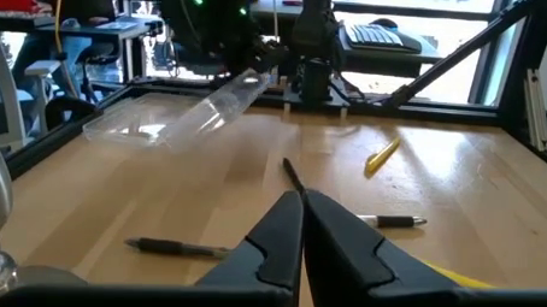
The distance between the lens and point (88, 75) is 311.6 cm.
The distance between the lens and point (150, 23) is 259.9 cm.
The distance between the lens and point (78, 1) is 237.2 cm.
